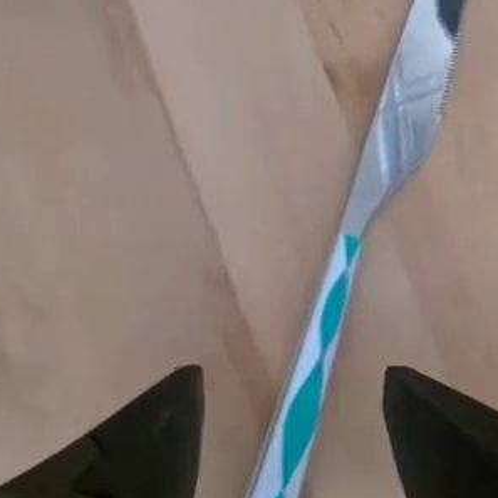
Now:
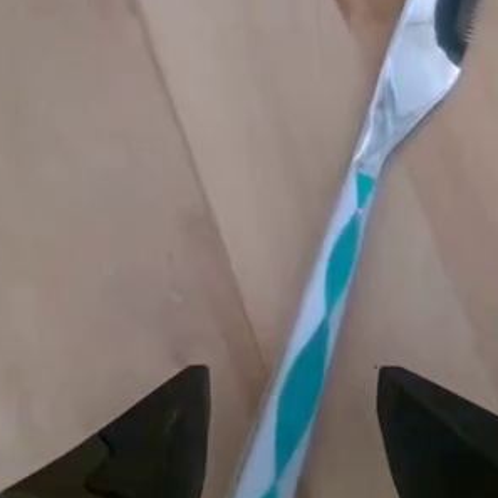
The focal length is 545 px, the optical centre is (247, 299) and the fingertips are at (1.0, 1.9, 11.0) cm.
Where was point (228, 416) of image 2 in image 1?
[242, 436]
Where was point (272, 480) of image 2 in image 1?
[280, 487]
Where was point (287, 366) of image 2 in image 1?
[292, 394]
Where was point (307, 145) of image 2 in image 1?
[303, 206]
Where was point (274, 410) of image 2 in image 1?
[281, 428]
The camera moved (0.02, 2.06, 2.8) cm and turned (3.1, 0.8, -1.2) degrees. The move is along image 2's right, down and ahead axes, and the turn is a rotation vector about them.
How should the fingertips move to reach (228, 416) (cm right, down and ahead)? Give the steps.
Match in image 1: (242, 436)
Lens distortion: small
Corrected for the turn = (242, 436) rotated by (-3.1, -0.8, 1.2) degrees = (231, 468)
Disparity in y = 468 − 416 = 52 px
Pixels from centre = 468 − 299 = 169 px
Depth = (focal length × move down − pixels from centre × move ahead) ÷ disparity = (545 × 2.06 − 169 × 2.8) ÷ 52 = (1122.7 − 473.2) ÷ 52 = 649.5 ÷ 52 = 12.5 cm
Right of the camera = (x − centre x) × depth ÷ focal length = (228 − 247) × 12.5 ÷ 545 = -0.4 cm
Down from the camera = (y − centre y) × depth ÷ focal length = (416 − 299) × 12.5 ÷ 545 = 2.7 cm
From the fingertips = (right, down, depth) − fingertips = (-0.4, 2.7, 12.5) − (1.0, 1.9, 11.0) = (-1.4, 0.8, 1.5) cm
Between the fingers? maybe
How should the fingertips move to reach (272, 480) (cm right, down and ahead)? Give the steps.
Match in image 1: (280, 487)
Lens distortion: small
Corrected for the turn = (280, 487) rotated by (-3.1, -0.8, 1.2) degrees = (269, 521)
Disparity in y = 521 − 480 = 41 px
Pixels from centre = 521 − 299 = 222 px
Depth = (focal length × move down − pixels from centre × move ahead) ÷ disparity = (545 × 2.06 − 222 × 2.8) ÷ 41 = (1122.7 − 621.6) ÷ 41 = 501.1 ÷ 41 = 12.2 cm
Right of the camera = (x − centre x) × depth ÷ focal length = (272 − 247) × 12.2 ÷ 545 = 0.6 cm
Down from the camera = (y − centre y) × depth ÷ focal length = (480 − 299) × 12.2 ÷ 545 = 4.1 cm
From the fingertips = (right, down, depth) − fingertips = (0.6, 4.1, 12.2) − (1.0, 1.9, 11.0) = (-0.4, 2.2, 1.2) cm
Between the fingers? no
